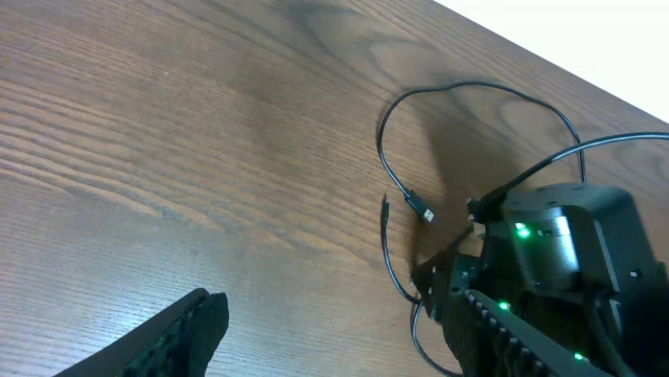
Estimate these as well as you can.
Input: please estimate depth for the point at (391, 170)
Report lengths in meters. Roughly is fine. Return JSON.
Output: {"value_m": 0.40}
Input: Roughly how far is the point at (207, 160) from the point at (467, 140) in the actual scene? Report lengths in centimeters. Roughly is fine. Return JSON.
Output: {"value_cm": 32}
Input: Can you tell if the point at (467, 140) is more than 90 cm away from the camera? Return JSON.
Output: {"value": false}
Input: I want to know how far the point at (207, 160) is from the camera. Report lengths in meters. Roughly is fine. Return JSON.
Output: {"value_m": 0.34}
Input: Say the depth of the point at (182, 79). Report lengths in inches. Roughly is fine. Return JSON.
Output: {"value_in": 13}
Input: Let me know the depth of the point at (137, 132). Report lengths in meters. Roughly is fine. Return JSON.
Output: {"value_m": 0.32}
